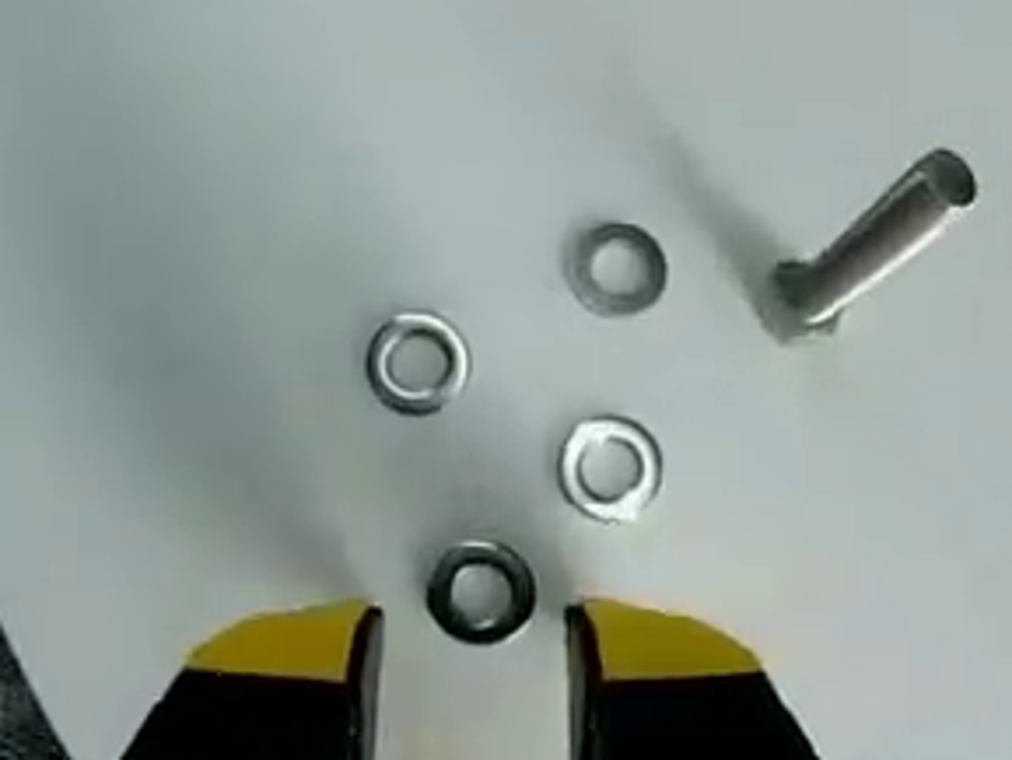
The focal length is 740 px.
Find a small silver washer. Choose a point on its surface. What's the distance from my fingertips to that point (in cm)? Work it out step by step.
Where the fingertips would meet: pixel (502, 582), depth ≈ 12.8 cm
Small silver washer: pixel (600, 436), depth ≈ 13.0 cm
Forward = object depth - fingertip depth = 13.0 - 12.8 = 0.2 cm
Right of the fingertips ≈ 1.8 cm
Down from the fingertips ≈ -2.7 cm
Distance = √(forward² + right² + down²) = √(0.2² + 1.8² + (-2.7)²) = 3.3 cm
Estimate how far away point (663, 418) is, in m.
0.13
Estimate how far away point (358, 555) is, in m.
0.13
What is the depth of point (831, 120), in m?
0.15
